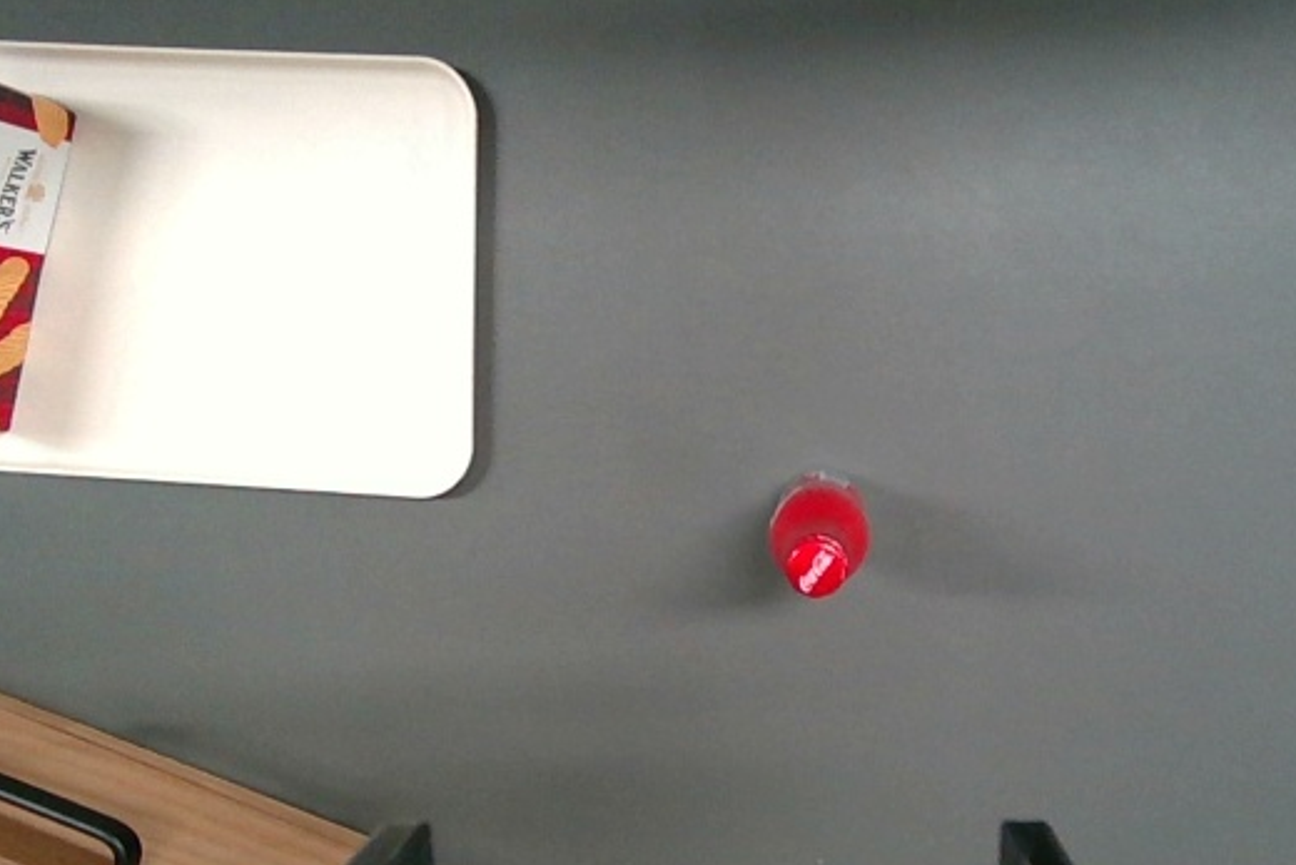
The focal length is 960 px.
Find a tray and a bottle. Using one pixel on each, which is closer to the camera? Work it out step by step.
Tray: at (252, 310), depth ≈ 59.5 cm
Bottle: at (818, 532), depth ≈ 47.5 cm
Compare the depths: 47.5 < 59.5
Answer: bottle
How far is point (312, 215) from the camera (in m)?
0.59
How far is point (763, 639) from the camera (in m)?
0.61
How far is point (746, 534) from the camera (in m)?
0.60
